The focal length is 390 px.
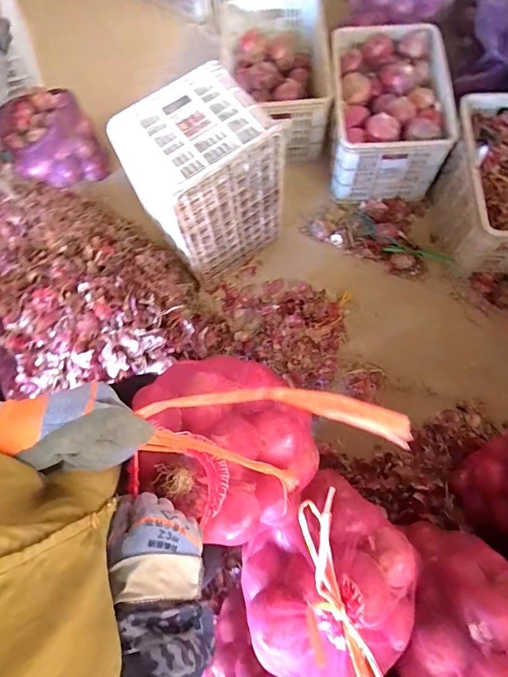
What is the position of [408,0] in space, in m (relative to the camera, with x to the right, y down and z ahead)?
(0.536, -1.173, 1.372)

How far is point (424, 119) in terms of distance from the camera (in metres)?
1.272

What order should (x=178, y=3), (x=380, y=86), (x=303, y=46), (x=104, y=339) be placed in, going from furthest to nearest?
(x=178, y=3) > (x=303, y=46) > (x=380, y=86) > (x=104, y=339)

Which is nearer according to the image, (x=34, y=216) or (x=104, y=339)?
(x=104, y=339)

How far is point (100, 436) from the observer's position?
0.299m

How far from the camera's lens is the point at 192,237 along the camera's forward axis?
1129mm

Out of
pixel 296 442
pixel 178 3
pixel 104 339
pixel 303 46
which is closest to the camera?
pixel 296 442

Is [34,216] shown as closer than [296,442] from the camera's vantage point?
No

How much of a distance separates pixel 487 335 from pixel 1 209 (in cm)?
187.7

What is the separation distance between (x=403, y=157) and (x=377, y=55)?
1.405 ft

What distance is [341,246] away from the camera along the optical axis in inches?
57.19

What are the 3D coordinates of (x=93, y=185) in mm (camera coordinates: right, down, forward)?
(-656, -623, 1612)

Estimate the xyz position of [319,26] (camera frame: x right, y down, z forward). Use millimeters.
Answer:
(247, -1184, 1497)

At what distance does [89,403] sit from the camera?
0.299 meters

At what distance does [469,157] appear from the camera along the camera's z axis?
1.241 meters

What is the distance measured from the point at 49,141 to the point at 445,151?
139.1 cm

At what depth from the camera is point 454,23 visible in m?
1.746

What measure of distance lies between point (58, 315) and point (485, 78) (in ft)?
5.085

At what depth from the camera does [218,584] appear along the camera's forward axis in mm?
1111

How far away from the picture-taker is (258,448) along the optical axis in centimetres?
54.9

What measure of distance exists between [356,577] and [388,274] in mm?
1097

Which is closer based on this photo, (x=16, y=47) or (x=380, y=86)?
(x=380, y=86)

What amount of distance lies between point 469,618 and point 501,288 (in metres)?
1.071
